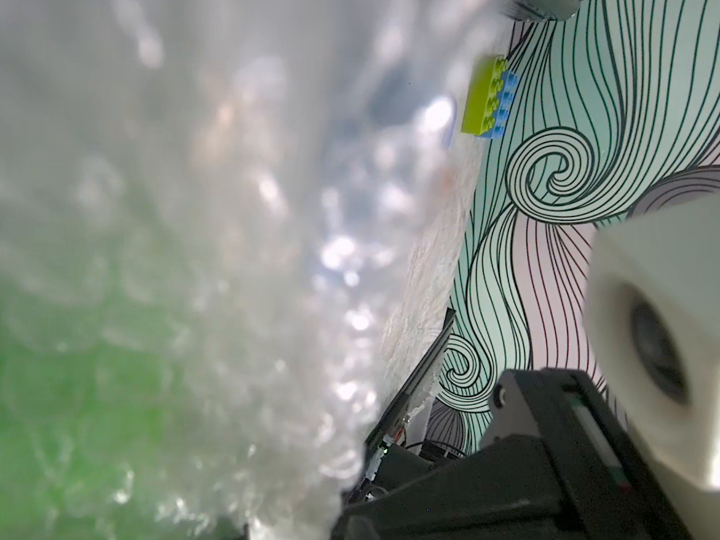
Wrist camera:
The camera is separated from the surface at [672, 165] by 0.55 m.
Measured point to point, the surface at [700, 79] and the surface at [572, 187] are 0.15 m apart.
When the surface at [700, 79] and the surface at [504, 481] are compared by distance to the camera, the closer is the surface at [504, 481].
Straight-line distance, the surface at [508, 124] to the surface at [586, 133]: 0.09 m.
